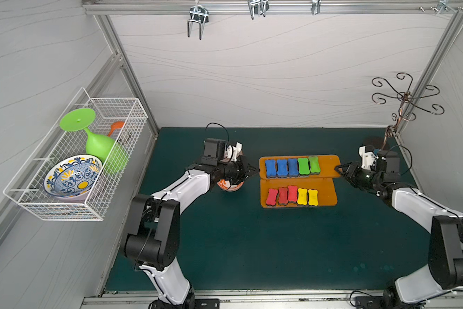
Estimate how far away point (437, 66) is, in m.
0.983
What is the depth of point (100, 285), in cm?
85.1
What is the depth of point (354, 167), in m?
0.819
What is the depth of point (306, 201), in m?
0.963
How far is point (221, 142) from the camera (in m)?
0.770
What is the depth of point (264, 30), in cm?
91.4
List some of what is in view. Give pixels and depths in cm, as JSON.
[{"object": "metal jewelry stand", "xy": [406, 101], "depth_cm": 89.9}, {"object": "white wire basket", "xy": [85, 163], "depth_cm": 64.0}, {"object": "blue yellow patterned bowl", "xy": [75, 176], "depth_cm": 64.0}, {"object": "green plastic goblet", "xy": [79, 119], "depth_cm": 59.2}, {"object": "aluminium crossbar", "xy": [436, 7], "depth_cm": 79.4}, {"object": "orange item in basket", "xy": [115, 125], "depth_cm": 78.3}]
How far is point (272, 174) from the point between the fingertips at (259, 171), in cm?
5.3
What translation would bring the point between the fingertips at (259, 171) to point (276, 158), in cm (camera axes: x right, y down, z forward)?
6.0, -4.5, 0.8
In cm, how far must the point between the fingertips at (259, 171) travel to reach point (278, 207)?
17.0
